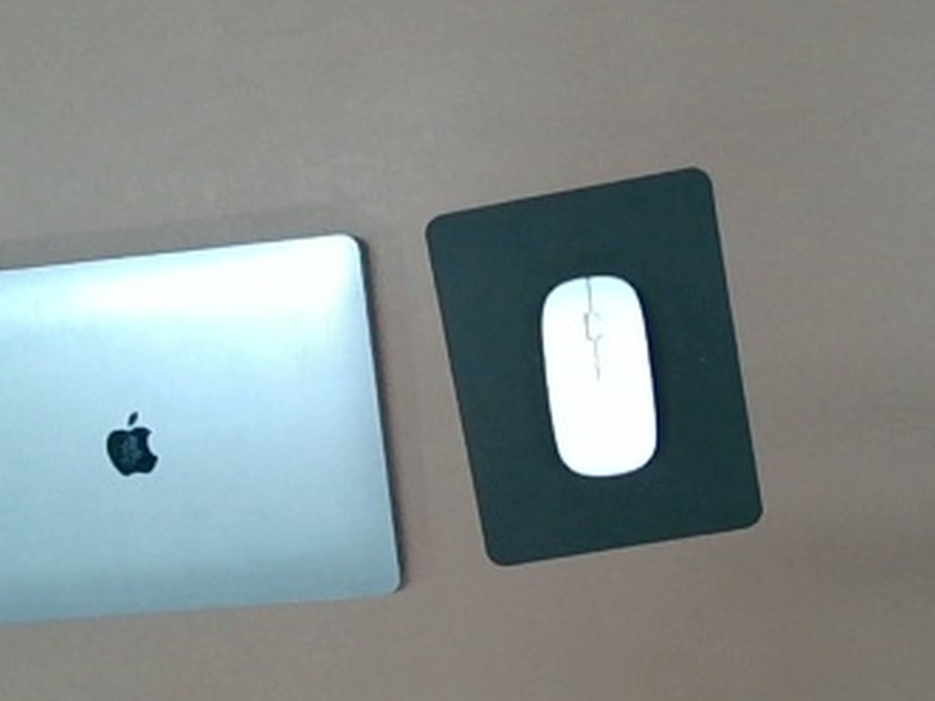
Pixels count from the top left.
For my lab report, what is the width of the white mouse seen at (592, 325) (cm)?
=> 5.9 centimetres
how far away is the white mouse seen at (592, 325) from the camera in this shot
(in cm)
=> 61.3 centimetres
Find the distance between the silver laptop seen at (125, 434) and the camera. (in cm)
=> 64.4 centimetres
